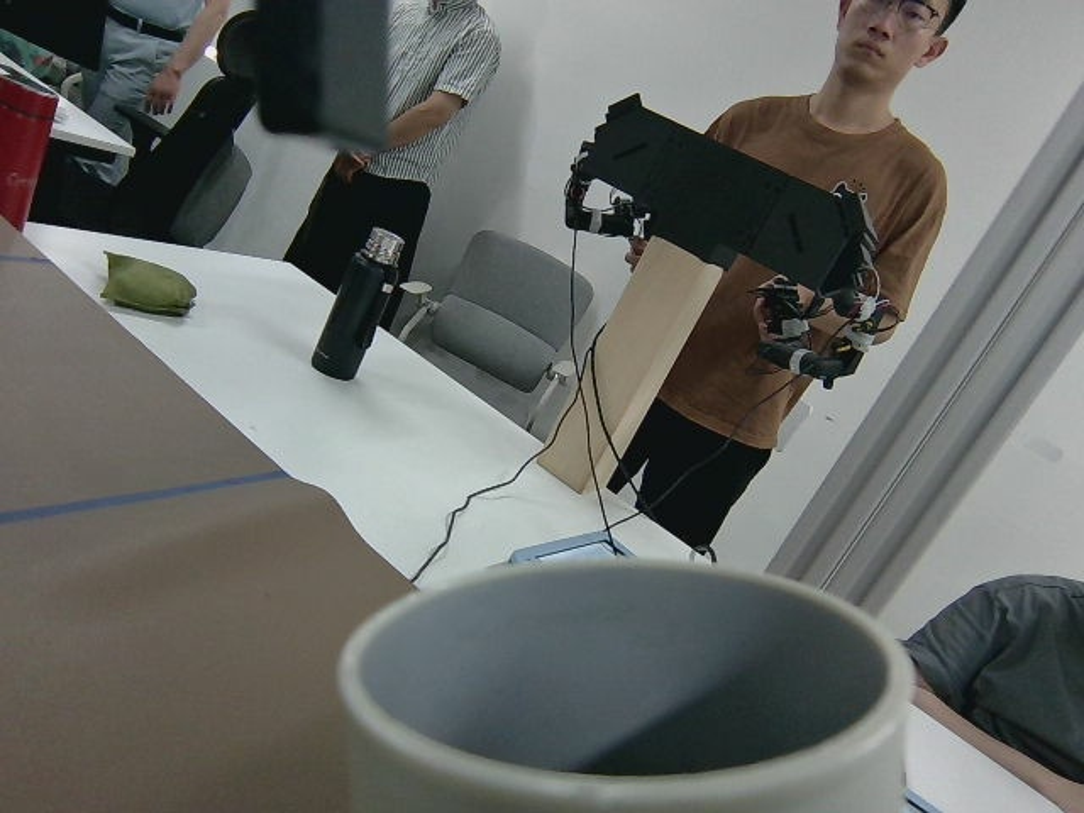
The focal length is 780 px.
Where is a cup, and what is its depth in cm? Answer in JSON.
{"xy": [585, 686], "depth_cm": 16.0}
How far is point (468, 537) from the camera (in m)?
0.932
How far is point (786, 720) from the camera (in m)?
0.144
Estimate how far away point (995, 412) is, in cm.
38.8
